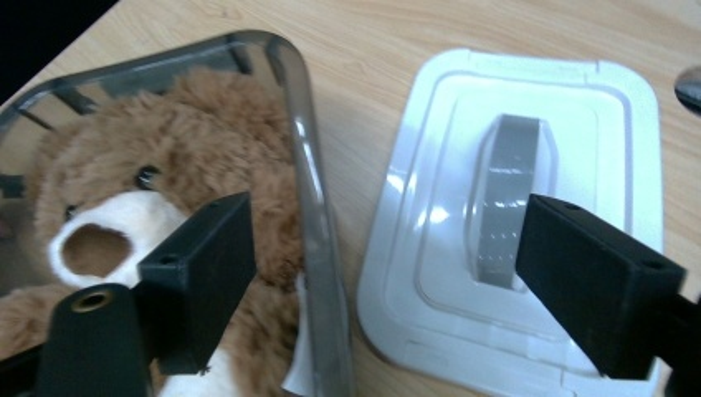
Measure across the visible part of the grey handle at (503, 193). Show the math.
Actual span ≈ 11.2 cm
Edge pixels: (485, 282), (519, 117)
Apparent span = √((519 − 485)² + (282 − 117)²) = 168 px
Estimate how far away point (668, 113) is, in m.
0.25
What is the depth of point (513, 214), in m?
0.20
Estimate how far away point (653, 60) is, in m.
0.27
